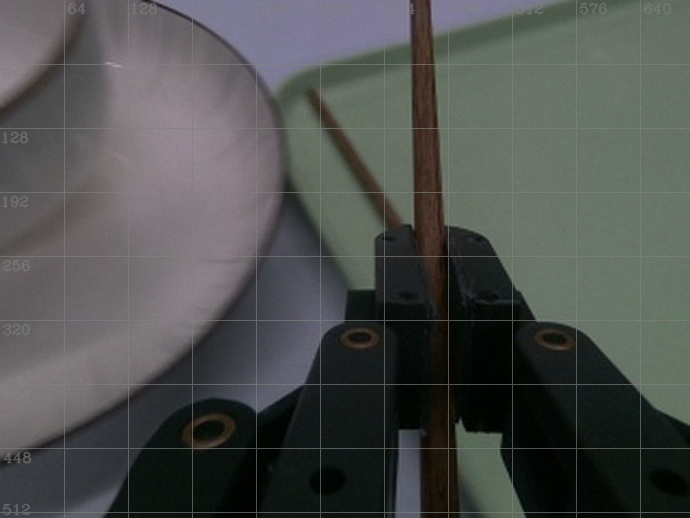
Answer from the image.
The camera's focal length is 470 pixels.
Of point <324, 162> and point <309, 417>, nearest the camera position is point <309, 417>.
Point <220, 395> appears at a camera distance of 6.0 inches.
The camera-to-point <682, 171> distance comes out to 8.1 inches.
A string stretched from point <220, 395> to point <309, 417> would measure 4.0 inches.
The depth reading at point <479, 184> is 7.6 inches.
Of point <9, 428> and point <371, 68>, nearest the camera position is point <9, 428>.
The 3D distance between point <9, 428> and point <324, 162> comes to 5.2 inches.
